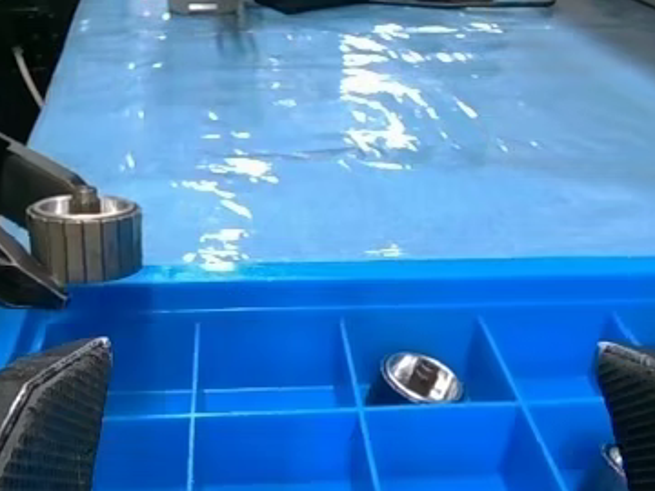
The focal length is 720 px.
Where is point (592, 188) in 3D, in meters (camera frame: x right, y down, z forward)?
(0.166, -0.035, 0.466)

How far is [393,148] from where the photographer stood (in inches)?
19.97

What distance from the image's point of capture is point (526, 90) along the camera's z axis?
630mm

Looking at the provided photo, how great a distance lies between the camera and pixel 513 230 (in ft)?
1.354

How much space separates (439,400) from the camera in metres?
0.247

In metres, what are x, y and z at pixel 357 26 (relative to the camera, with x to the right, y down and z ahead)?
(0.032, -0.237, 0.801)

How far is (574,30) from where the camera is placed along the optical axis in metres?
0.820

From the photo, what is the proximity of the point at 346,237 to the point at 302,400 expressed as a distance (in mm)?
144

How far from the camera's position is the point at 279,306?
25.7 cm

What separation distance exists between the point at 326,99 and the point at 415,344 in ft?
1.177

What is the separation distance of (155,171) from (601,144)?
0.315m

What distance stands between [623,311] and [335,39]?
1.778ft

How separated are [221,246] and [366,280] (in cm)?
14.0

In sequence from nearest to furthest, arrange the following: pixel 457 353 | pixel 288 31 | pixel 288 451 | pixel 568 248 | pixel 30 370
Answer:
pixel 30 370 < pixel 288 451 < pixel 457 353 < pixel 568 248 < pixel 288 31

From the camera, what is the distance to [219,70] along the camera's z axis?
65.5cm

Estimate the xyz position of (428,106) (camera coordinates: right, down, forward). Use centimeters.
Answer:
(7.9, -10.9, 58.5)

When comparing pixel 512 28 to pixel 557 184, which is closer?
pixel 557 184

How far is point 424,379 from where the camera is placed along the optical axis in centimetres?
25.5

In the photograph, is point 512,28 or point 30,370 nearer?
point 30,370

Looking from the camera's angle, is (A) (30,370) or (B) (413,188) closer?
(A) (30,370)

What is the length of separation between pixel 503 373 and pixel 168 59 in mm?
527

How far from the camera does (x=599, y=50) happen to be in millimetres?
758

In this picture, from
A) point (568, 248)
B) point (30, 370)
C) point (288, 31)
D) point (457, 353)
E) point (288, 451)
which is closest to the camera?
point (30, 370)
